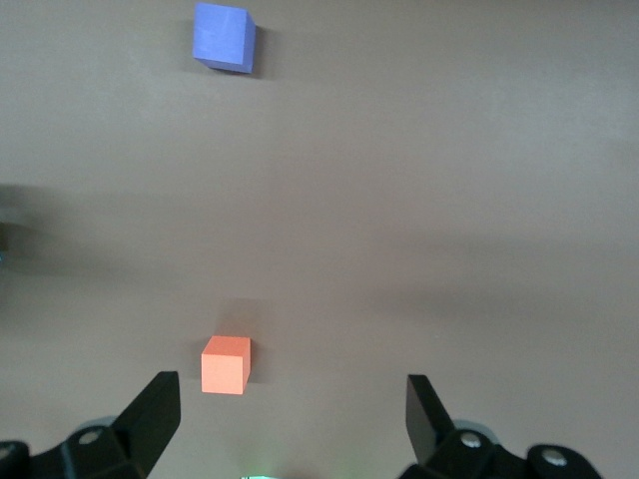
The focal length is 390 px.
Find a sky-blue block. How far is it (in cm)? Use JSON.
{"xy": [223, 29], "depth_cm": 43.8}
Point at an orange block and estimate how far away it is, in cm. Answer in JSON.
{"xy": [227, 353], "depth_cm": 56.2}
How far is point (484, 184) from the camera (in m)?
0.549
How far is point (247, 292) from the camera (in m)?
0.590
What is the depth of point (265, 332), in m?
0.607
